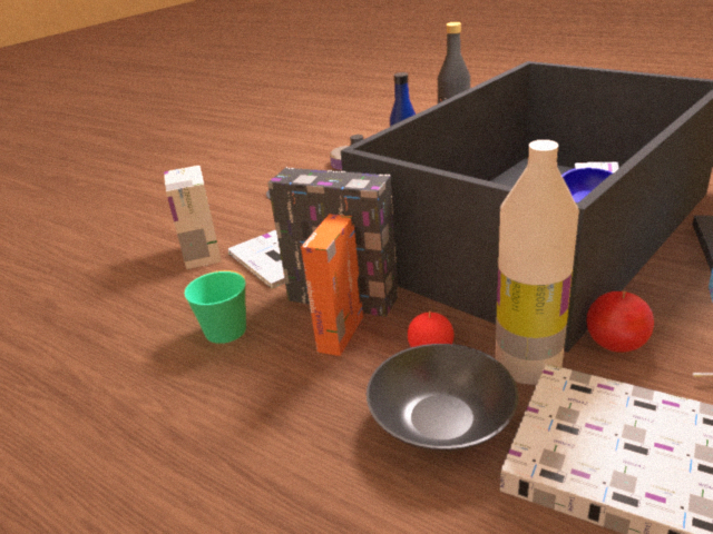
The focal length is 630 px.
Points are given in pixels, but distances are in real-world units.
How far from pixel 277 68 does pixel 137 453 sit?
1943mm

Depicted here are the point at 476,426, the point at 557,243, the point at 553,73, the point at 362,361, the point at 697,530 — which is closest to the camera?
the point at 697,530

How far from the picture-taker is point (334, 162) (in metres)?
1.485

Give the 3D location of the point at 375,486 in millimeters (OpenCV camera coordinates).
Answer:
(22, 245, 698)

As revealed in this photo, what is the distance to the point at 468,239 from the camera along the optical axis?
892 mm

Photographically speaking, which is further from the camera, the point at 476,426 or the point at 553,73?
the point at 553,73

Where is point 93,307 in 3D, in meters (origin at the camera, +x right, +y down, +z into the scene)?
(-0.450, 0.069, 1.067)

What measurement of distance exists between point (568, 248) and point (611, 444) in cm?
22.0

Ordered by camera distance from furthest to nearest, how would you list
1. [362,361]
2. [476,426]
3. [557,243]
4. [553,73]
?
1. [553,73]
2. [362,361]
3. [476,426]
4. [557,243]

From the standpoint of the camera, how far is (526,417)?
721 mm

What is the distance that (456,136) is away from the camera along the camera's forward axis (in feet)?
3.948

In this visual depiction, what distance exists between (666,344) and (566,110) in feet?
2.116

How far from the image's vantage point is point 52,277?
1169mm

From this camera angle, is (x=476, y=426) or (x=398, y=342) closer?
(x=476, y=426)

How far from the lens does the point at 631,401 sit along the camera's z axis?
0.729 meters

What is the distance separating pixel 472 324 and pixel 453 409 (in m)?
0.187

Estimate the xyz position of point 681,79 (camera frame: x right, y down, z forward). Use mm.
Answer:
(600, -347, 1155)

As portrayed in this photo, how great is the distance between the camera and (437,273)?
96.5 cm

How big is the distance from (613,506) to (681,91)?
86.4cm

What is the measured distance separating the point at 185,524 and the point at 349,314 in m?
0.361

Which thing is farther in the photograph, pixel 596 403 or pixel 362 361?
pixel 362 361

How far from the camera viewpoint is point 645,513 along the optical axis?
602mm

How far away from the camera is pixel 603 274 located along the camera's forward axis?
2.883 feet
